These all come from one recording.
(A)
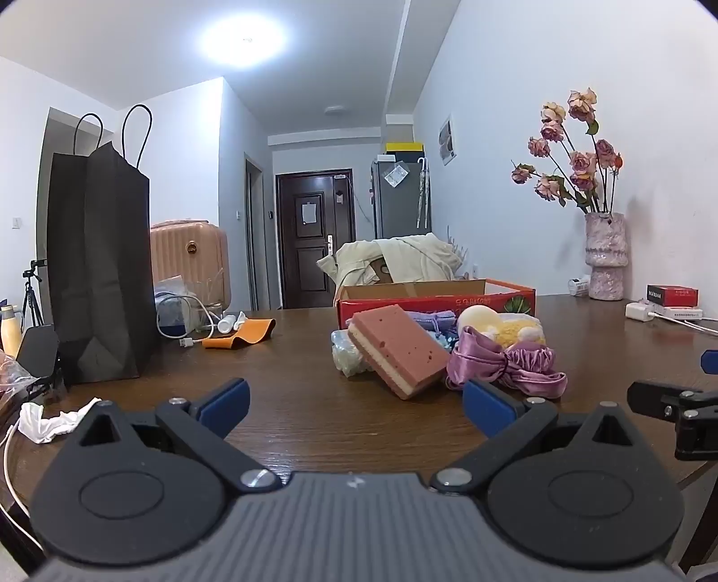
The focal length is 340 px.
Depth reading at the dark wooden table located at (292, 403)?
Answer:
0.32 m.
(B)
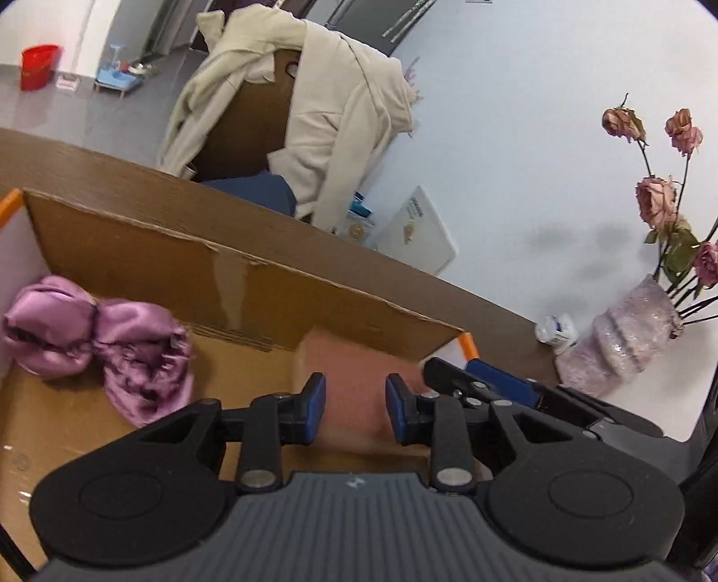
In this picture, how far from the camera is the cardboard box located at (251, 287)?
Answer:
0.19 m.
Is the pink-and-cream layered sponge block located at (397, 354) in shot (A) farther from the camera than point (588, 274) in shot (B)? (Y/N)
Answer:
N.
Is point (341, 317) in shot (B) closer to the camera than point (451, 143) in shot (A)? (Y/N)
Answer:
Y.
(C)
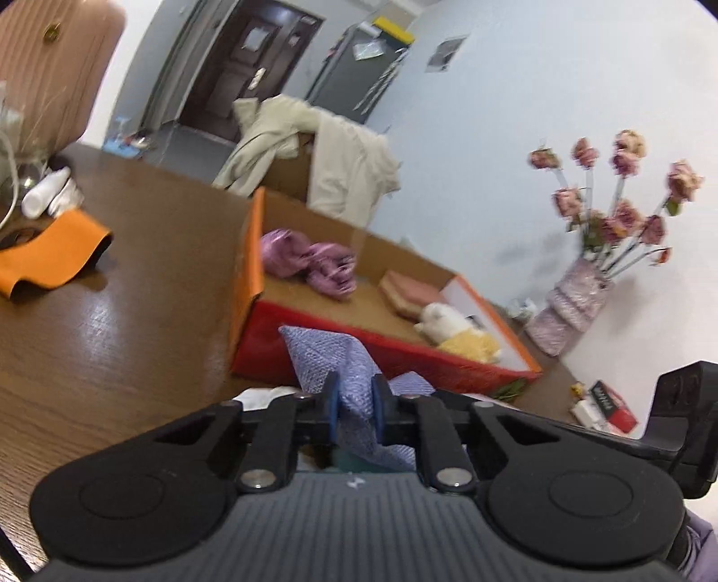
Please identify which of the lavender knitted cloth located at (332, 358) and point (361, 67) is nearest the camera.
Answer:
The lavender knitted cloth located at (332, 358).
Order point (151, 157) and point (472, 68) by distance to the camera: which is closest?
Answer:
Point (472, 68).
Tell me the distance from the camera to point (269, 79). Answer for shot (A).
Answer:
2.76 m.
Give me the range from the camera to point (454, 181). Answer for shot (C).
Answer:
1.37 m.
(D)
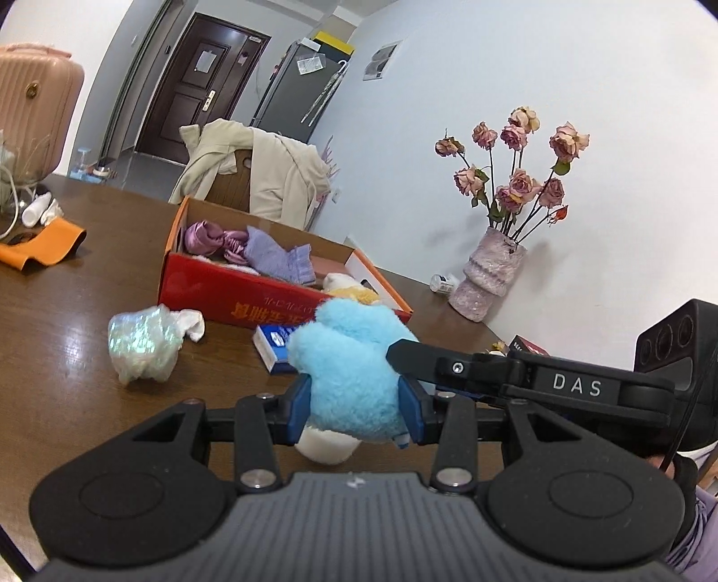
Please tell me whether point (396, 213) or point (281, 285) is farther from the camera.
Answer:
Point (396, 213).
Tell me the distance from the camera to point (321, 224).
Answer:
2.07 m.
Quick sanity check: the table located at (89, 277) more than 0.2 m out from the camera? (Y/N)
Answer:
Y.
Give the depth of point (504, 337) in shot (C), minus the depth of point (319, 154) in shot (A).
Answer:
-4.31 m.
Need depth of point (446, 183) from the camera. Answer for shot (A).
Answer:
2.61 m.
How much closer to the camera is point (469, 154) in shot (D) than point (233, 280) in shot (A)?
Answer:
2.07 m.
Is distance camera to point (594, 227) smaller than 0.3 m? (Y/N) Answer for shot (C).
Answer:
N.
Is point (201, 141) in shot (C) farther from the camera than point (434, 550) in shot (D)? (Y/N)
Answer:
Y.
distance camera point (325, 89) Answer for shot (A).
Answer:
3.13 m.
